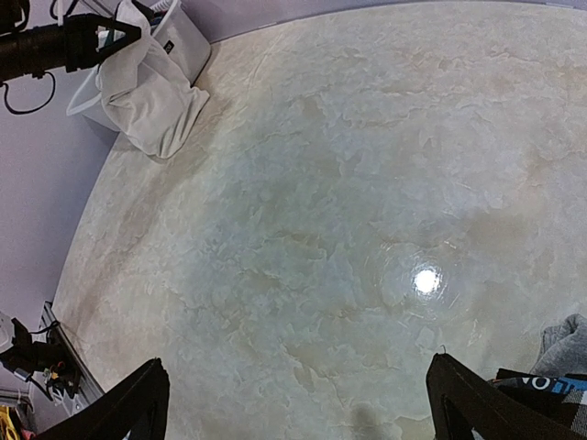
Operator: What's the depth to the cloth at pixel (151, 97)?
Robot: 43 centimetres.
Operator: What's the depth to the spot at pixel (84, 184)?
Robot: 67 centimetres.
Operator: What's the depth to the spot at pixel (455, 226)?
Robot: 24 centimetres.
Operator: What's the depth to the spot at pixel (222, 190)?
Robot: 40 centimetres.
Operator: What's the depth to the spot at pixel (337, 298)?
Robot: 27 centimetres.
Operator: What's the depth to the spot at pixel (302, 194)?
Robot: 33 centimetres.
